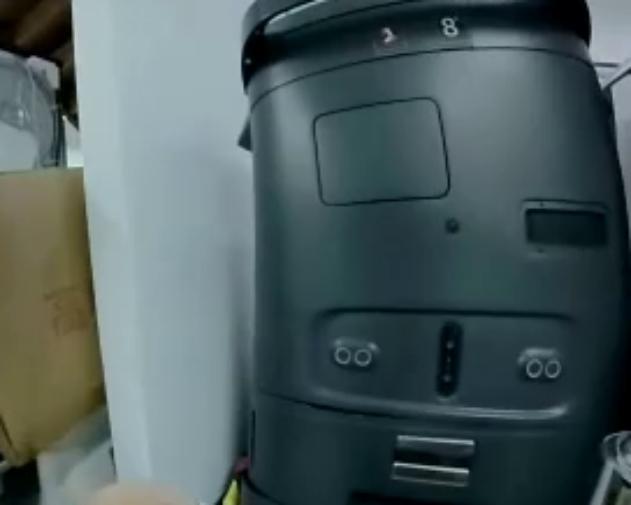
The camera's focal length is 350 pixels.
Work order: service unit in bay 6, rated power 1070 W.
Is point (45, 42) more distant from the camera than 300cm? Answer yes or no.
no

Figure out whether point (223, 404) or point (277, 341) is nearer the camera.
That's point (277, 341).

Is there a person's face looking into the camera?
No, there is no face in view.

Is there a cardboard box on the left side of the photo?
Yes, a brown cardboard box is on the left.

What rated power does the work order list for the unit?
1070 W

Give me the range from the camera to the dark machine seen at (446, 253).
Maybe 46.0cm.

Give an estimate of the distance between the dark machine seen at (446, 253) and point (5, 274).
~59.3cm

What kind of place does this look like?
It looks like an indoor spot with stored items, beside a pale wall or pillar.

